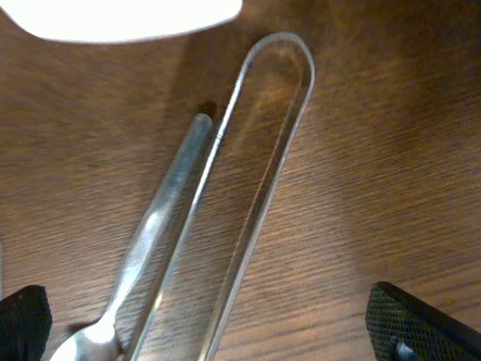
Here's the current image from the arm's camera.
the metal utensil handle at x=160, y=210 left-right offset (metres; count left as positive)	+0.019
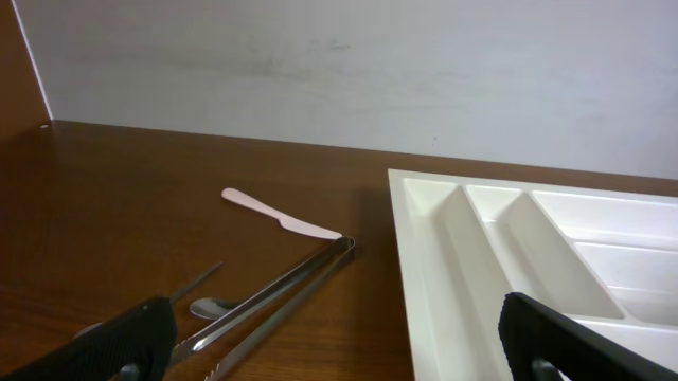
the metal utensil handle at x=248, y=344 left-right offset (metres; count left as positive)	+0.071
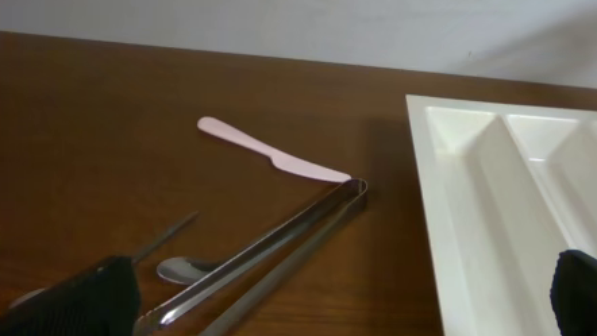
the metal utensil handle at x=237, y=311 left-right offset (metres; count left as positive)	+0.069
